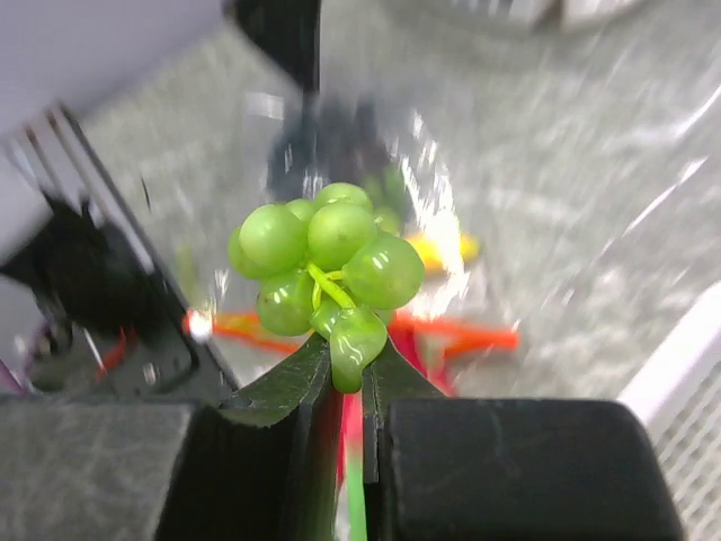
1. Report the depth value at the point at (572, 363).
Estimated at 0.339 metres.
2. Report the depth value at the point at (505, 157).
Estimated at 0.419 metres.
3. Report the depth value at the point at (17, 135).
Estimated at 0.533 metres.
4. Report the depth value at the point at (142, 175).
Estimated at 0.486 metres.
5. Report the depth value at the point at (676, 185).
Estimated at 0.380 metres.
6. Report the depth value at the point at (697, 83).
Estimated at 0.415 metres.
